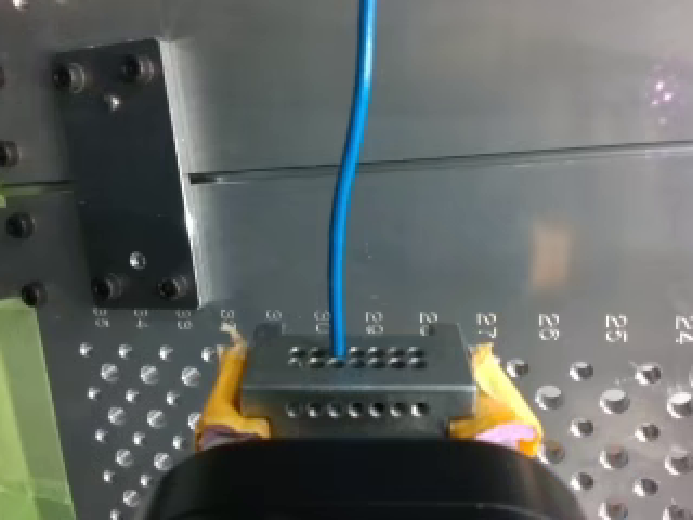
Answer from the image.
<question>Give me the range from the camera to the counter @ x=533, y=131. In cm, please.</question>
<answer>I'd say 20.2 cm.</answer>
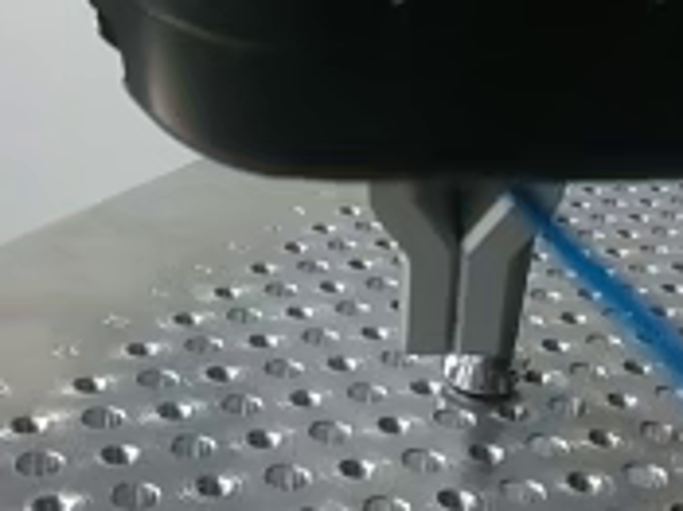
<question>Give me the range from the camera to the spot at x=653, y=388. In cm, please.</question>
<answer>I'd say 27.2 cm.</answer>
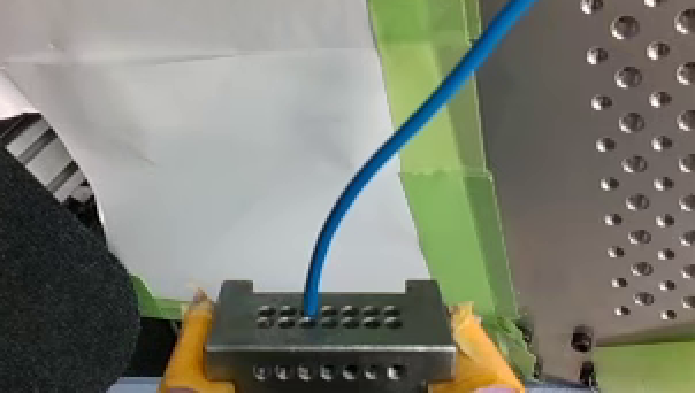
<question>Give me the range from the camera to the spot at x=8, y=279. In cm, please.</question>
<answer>I'd say 44.4 cm.</answer>
